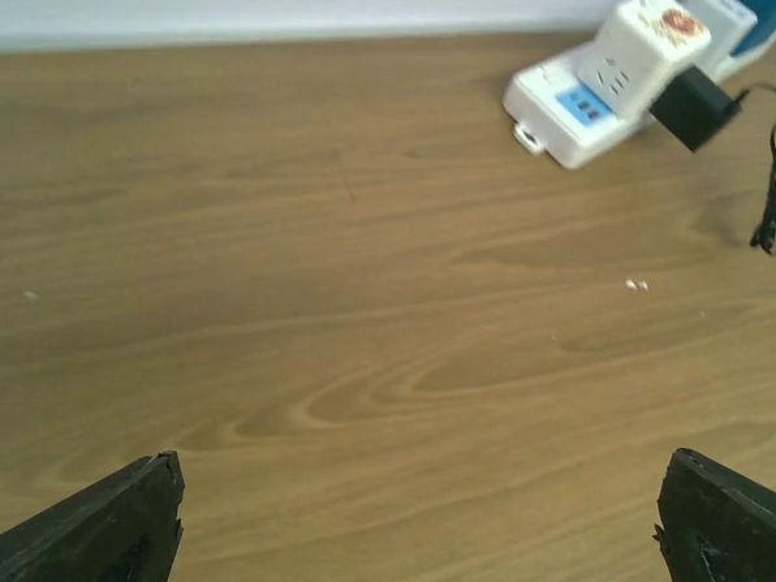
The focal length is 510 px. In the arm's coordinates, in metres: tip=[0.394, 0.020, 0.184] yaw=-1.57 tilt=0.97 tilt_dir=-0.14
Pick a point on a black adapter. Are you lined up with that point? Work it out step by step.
Black adapter: pixel (693, 107)
Going straight down, the gripper lands at: (352, 548)
Error right in the picture ≈ 0.218 m
Error up in the picture ≈ 0.272 m
Picture right, in the arm's axes = (cos(yaw), sin(yaw)) = (cos(-1.57), sin(-1.57)) = (0.001, -1.000)
Picture up, in the arm's axes = (-sin(yaw), cos(yaw)) = (1.000, 0.001)
Move = error right * picture right + error up * picture up = 0.218 * (0.001, -1.000) + 0.272 * (1.000, 0.001) = (0.272, -0.218) m
Target = tip + move = (0.394, 0.020) + (0.272, -0.218) = (0.666, -0.198) m
Distance to move = sqrt(0.272^2 + (-0.218)^2) = 0.349 m
Lined up (within 0.02 m)? 0.349 >= 0.02, so no
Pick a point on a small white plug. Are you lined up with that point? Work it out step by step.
Small white plug: pixel (652, 37)
Going straight down, the gripper lands at: (352, 548)
Error right in the picture ≈ 0.173 m
Error up in the picture ≈ 0.294 m
Picture right, in the arm's axes = (cos(yaw), sin(yaw)) = (cos(-1.57), sin(-1.57)) = (0.001, -1.000)
Picture up, in the arm's axes = (-sin(yaw), cos(yaw)) = (1.000, 0.001)
Move = error right * picture right + error up * picture up = 0.173 * (0.001, -1.000) + 0.294 * (1.000, 0.001) = (0.294, -0.173) m
Target = tip + move = (0.394, 0.020) + (0.294, -0.173) = (0.688, -0.153) m
Distance to move = sqrt(0.294^2 + (-0.173)^2) = 0.341 m
Lined up (within 0.02 m)? 0.341 >= 0.02, so no
